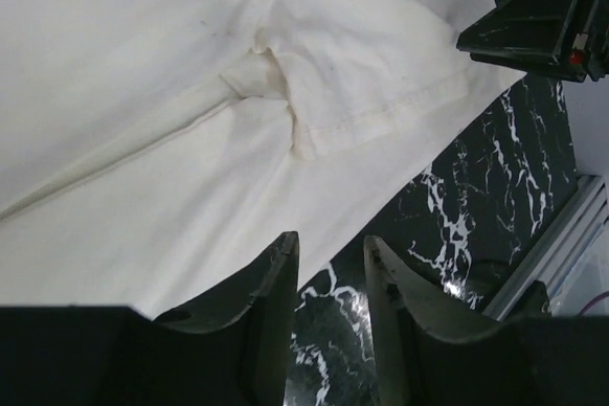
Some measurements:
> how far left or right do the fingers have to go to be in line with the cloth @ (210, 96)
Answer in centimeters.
left: 7.0
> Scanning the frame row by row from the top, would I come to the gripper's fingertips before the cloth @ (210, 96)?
no
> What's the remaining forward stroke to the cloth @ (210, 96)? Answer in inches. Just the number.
4.3
